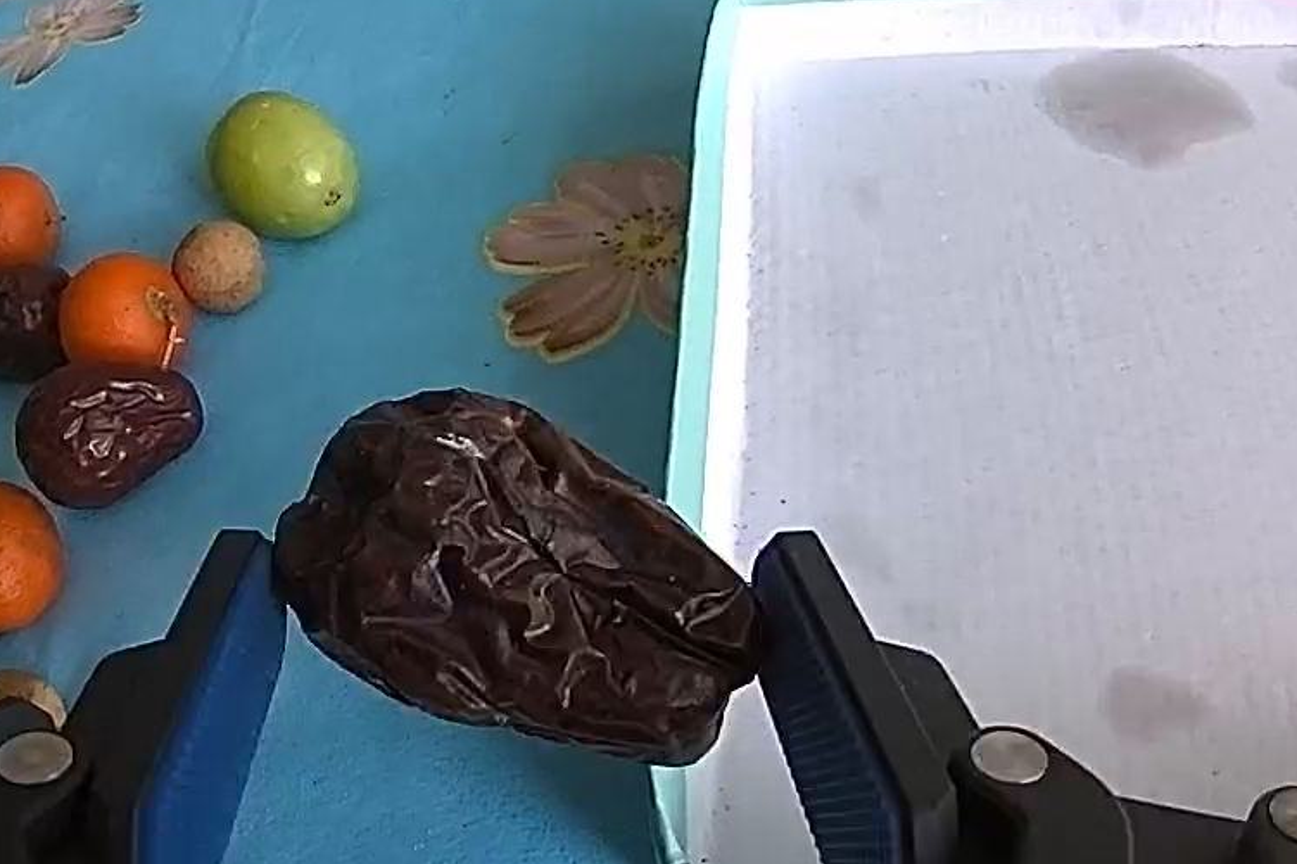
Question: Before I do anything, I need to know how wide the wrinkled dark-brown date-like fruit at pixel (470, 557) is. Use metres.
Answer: 0.033

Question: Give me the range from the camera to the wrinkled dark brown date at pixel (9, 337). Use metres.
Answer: 0.273

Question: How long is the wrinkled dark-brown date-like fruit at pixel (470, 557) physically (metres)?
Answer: 0.053

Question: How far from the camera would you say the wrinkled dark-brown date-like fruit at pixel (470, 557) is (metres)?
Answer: 0.107

